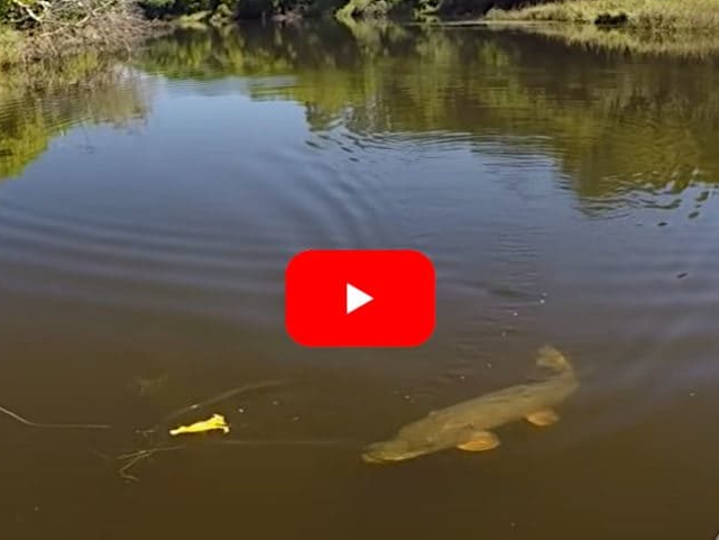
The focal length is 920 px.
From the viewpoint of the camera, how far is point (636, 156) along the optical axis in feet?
33.7

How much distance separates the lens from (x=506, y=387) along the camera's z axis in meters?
5.00

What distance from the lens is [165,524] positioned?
3.89 metres

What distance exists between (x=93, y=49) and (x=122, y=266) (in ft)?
83.9

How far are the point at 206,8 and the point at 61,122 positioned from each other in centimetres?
5182

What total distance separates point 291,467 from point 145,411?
1036 millimetres

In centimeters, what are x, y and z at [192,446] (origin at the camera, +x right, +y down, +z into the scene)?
(-83, 87, 453)

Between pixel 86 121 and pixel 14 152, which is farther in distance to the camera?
pixel 86 121

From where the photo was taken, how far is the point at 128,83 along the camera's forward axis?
70.1 ft

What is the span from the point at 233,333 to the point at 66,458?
155 centimetres

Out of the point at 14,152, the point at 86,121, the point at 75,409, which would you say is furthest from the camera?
the point at 86,121

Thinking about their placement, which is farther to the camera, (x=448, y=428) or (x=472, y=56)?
(x=472, y=56)

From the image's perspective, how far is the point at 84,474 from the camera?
4.29 metres

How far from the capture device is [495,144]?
11221mm

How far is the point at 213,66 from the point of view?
2571cm

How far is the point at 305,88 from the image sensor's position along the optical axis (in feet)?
59.7

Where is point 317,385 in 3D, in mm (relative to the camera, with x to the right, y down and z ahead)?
(-231, 643, 5105)

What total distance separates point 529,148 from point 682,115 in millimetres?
3284

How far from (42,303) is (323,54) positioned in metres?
22.9

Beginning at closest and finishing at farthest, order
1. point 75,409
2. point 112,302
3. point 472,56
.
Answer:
point 75,409 < point 112,302 < point 472,56

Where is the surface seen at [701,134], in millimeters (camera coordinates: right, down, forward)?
(4197, -1663, 11422)

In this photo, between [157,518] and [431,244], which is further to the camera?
[431,244]

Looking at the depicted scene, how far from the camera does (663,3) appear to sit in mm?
30719
